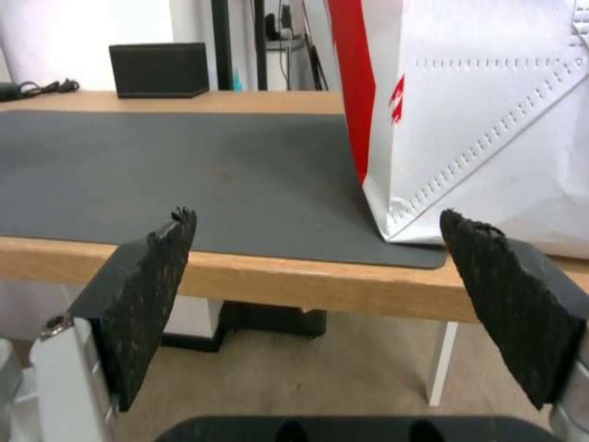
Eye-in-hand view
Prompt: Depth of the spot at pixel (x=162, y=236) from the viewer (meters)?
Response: ~0.099 meters

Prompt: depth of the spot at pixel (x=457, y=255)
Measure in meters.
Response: ~0.117 meters

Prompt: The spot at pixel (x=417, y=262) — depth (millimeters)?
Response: ~230 millimeters

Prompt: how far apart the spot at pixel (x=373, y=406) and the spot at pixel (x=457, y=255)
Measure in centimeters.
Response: ~102.3 centimeters

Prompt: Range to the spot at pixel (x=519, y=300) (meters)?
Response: ~0.087 meters

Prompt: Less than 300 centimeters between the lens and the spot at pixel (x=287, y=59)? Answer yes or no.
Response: yes

